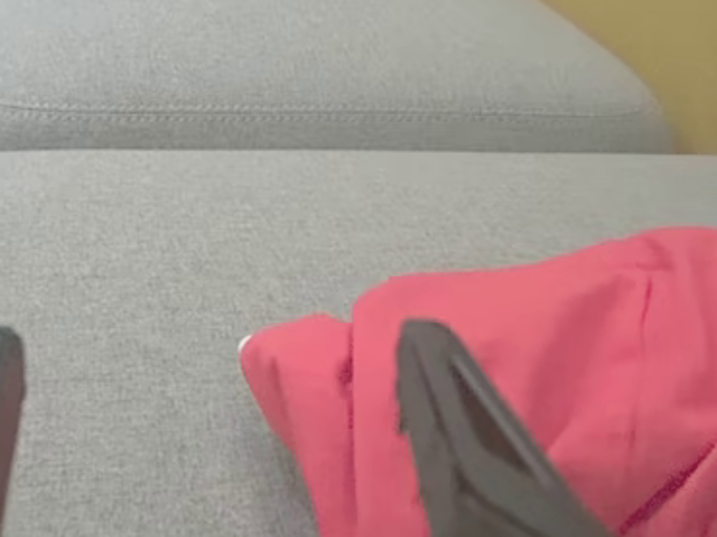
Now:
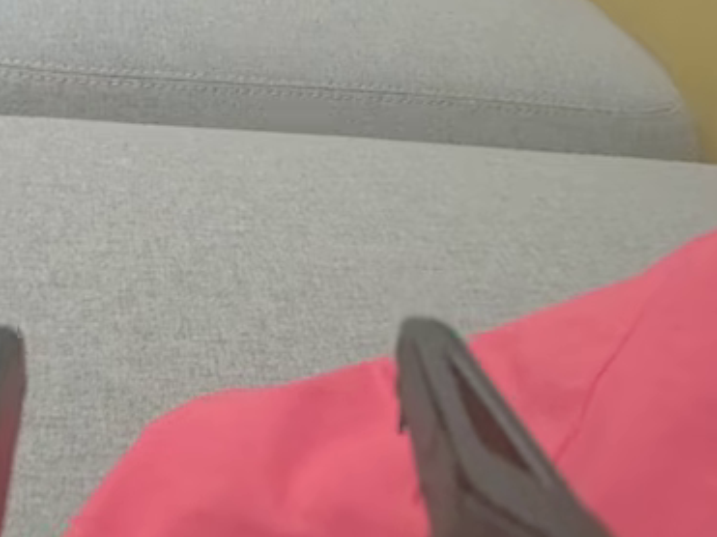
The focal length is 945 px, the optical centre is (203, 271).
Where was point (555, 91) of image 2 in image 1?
[534, 101]
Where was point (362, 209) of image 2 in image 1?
[353, 205]
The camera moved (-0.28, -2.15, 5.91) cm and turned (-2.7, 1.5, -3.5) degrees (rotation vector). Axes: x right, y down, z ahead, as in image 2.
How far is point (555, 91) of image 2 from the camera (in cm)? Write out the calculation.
In image 1: (534, 101)
Lens distortion: small
Corrected for the turn = (534, 101) rotated by (2.7, -1.5, 3.5) degrees = (520, 76)
Disparity in x = 520 - 555 = -35 px
Pixels from centre = 520 - 203 = 317 px
Depth = (focal length * move right - pixels from centre * move ahead) / disparity = (945 * (-0.28) - 317 * 5.91) / (-35) = (-264.6 - 1873.47) / (-35) = -2138.07 / (-35) = 61.1 cm
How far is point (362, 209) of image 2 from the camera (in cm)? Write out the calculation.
In image 1: (353, 205)
Lens distortion: small
Corrected for the turn = (353, 205) rotated by (2.7, -1.5, 3.5) degrees = (333, 169)
Disparity in y = 169 - 209 = -40 px
Pixels from centre = 169 - 271 = -102 px
Depth = (focal length * move down - pixels from centre * move ahead) / disparity = (945 * (-2.15) - (-102) * 5.91) / (-40) = (-2031.75 - (-602.82)) / (-40) = -1428.93 / (-40) = 35.7 cm
